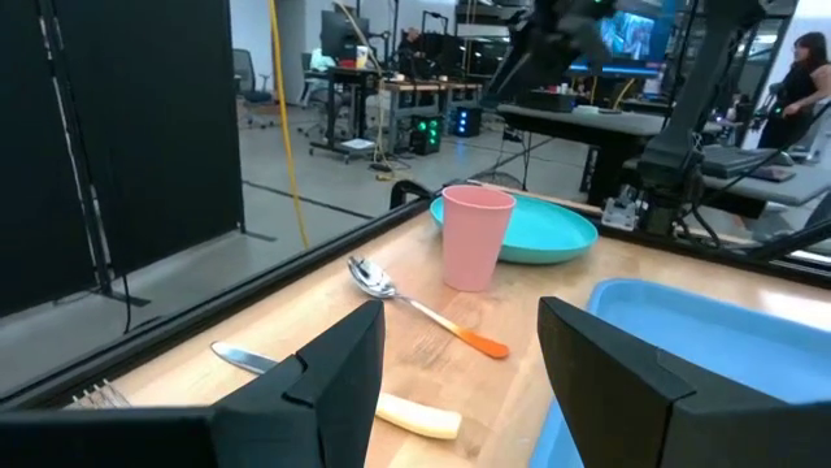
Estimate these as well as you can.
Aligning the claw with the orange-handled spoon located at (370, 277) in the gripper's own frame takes 0.064 m to the left and 0.141 m down.
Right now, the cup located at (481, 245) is 0.358 m from the gripper tips.
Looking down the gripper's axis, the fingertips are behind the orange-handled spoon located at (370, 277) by 0.318 m.
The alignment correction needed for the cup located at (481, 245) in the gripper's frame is 0.057 m to the right and 0.110 m down.
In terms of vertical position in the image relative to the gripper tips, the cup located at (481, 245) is further up.
